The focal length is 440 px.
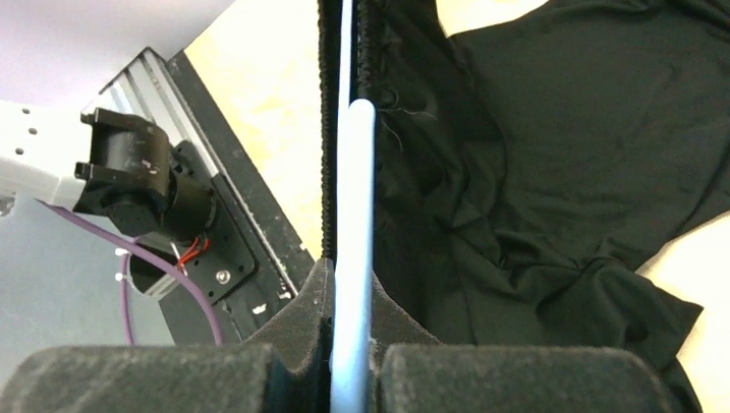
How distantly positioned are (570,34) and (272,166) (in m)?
0.302

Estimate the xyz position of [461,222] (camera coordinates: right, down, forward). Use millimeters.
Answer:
(73, 12, 341)

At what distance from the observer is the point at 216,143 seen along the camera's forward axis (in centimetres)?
50.7

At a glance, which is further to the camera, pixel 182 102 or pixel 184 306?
pixel 182 102

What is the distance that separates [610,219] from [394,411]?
33.8 centimetres

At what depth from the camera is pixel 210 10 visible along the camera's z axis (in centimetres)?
61.1

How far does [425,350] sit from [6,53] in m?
0.683

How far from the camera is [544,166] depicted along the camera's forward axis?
35.7 cm

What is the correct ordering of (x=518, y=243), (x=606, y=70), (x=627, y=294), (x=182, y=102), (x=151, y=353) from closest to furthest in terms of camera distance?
(x=151, y=353)
(x=627, y=294)
(x=518, y=243)
(x=606, y=70)
(x=182, y=102)

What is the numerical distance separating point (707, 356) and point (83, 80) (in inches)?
28.89

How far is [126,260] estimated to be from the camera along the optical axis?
0.480 m

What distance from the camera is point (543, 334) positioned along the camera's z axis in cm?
30.1

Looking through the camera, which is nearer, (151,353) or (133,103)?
(151,353)

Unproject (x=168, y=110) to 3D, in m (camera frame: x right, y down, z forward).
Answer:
(-0.248, -0.121, 0.552)

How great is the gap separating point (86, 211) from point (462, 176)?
30.2 centimetres

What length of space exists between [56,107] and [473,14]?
56.5 centimetres

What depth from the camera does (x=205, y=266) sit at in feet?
1.428

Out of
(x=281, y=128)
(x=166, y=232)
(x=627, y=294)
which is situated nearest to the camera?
(x=627, y=294)

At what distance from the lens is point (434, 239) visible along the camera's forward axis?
341mm

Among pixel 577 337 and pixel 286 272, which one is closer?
pixel 577 337

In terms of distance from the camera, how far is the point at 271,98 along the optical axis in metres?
0.496

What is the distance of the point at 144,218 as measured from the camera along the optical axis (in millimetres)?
357

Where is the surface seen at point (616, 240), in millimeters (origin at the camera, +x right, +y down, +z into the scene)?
(172, 24, 307)
